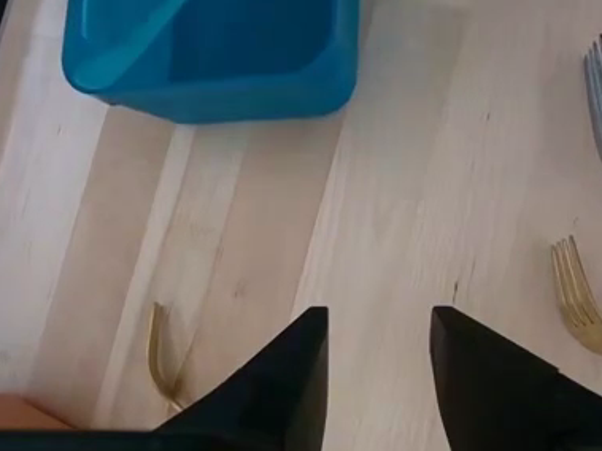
Where does the gold fork near [591, 332] sit laterally compared with the fingertips in inches?
3.9 inches right

fingertips to the gold fork near [591, 332], forward component along the approach axis only in inches?
3.6 inches

Q: Based on the wrist camera image, which vertical direction must the end effector shift to point directly at the gold fork near [591, 332]?
down

